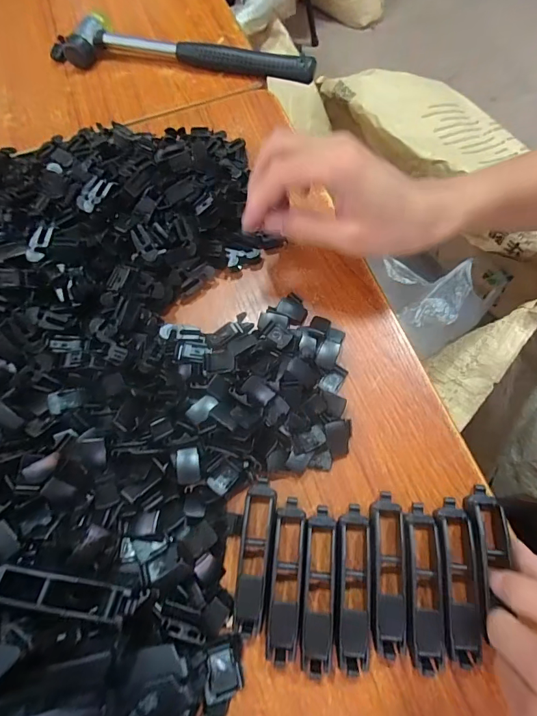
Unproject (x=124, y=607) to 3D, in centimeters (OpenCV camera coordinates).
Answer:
(-6.7, 11.7, 19.8)

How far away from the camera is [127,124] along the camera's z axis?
1.183 feet

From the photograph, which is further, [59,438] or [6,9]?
[6,9]

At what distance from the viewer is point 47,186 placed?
297mm

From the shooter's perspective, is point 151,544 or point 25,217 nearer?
point 151,544

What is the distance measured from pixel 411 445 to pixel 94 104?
0.407 metres

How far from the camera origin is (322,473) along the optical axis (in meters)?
0.244

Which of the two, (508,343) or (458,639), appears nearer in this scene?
(458,639)

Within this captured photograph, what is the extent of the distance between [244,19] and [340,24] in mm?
930

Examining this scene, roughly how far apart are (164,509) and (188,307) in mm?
138

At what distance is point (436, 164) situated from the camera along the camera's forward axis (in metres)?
0.663

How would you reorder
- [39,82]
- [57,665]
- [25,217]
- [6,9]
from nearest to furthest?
[57,665], [25,217], [39,82], [6,9]

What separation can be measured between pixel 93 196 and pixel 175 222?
0.193 ft

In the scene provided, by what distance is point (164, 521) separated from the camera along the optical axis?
0.221m

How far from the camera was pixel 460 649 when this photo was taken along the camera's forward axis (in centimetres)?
19.6

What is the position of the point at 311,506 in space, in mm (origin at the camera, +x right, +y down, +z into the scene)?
(26, 87, 238)

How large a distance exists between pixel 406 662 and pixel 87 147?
422 mm

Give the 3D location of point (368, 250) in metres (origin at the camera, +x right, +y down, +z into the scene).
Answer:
(0.062, -0.066, 0.237)

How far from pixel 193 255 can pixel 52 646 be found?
9.03 inches

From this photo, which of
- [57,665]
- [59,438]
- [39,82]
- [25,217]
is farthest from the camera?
[39,82]

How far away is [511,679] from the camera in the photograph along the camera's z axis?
0.518ft

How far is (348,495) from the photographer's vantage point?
0.238 m

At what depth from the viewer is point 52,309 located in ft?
0.888
